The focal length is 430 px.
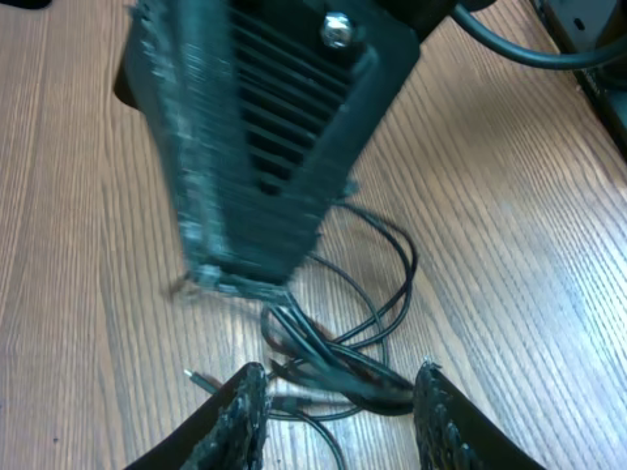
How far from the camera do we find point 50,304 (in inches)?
16.43

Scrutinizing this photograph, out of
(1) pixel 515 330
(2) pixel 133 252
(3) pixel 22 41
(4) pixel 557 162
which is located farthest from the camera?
(3) pixel 22 41

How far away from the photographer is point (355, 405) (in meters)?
0.320

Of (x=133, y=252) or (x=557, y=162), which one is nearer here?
(x=557, y=162)

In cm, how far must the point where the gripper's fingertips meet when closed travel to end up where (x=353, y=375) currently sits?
24.6

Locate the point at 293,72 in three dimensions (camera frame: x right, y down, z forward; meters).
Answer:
(-0.004, -0.033, 0.088)

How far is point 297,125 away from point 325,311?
0.285 meters

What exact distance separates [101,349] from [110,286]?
5.8 cm

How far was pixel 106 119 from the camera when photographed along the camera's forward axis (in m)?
0.501

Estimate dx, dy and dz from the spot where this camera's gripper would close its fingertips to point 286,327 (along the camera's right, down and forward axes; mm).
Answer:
(-28, 41, 251)

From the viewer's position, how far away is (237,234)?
2.65 inches

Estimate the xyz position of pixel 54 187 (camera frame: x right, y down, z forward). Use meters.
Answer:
(-0.278, -0.051, 0.477)

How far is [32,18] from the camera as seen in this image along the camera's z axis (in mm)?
611

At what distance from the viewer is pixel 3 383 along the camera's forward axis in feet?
1.297

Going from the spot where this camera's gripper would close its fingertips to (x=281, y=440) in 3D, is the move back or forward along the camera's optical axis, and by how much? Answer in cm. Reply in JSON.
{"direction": "forward", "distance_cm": 22.8}

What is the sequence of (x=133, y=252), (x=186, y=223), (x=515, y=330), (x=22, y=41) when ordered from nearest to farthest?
(x=186, y=223) < (x=515, y=330) < (x=133, y=252) < (x=22, y=41)

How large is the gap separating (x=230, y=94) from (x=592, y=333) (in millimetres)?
332

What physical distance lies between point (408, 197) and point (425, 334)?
0.403 feet

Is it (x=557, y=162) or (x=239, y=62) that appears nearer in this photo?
(x=239, y=62)

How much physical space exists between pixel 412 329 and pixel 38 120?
0.493 m

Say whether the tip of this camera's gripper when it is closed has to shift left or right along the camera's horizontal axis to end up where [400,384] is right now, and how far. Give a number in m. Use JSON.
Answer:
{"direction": "right", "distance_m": 0.060}

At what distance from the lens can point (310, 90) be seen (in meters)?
0.089

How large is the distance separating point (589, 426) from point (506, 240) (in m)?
0.147

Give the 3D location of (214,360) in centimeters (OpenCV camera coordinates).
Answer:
(-8.1, 10.5, 36.0)

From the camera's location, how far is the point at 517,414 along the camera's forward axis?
0.293m

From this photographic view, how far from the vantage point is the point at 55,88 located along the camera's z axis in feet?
1.778

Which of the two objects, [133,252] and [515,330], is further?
[133,252]
